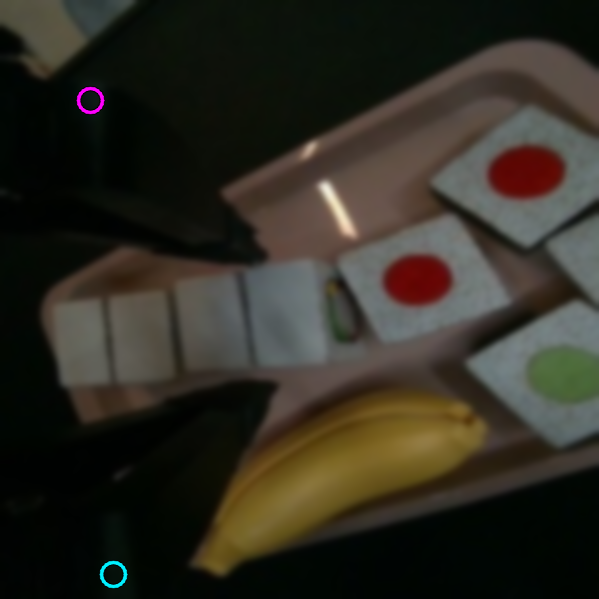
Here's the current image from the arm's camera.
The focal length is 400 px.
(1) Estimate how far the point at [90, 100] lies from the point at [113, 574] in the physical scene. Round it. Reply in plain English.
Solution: Straight-line distance, the point at [113, 574] to the point at [90, 100]: 8 centimeters.
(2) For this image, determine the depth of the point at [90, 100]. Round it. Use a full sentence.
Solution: The distance from the camera to the point at [90, 100] is 7 centimeters.
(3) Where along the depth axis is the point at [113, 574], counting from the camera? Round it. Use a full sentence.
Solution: The picture puts the point at [113, 574] at a depth of 7 centimeters.
